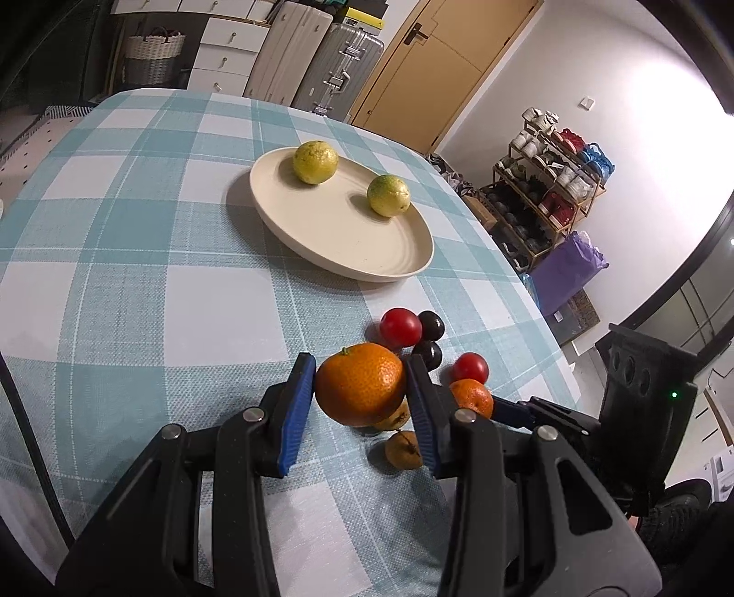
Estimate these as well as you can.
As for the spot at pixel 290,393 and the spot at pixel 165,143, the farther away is the spot at pixel 165,143.
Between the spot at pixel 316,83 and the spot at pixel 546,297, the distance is 1.8 m.
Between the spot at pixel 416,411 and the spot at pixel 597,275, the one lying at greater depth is the spot at pixel 597,275.
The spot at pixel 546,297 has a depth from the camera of 1.4 m.
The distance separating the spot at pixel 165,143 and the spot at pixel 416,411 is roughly 0.3 m.
